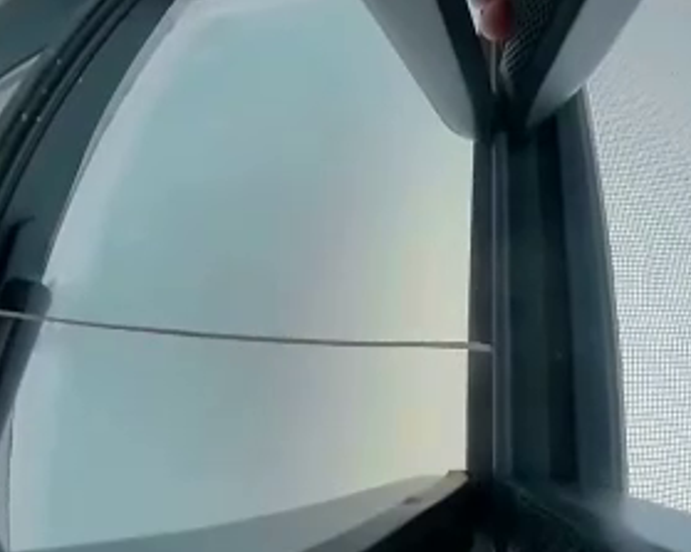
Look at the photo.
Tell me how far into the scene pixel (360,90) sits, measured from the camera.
27.1 cm

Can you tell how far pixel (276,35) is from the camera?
33.5 cm

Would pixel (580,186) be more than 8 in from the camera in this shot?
no

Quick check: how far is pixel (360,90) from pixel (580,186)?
20.9 cm

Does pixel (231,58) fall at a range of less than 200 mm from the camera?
no

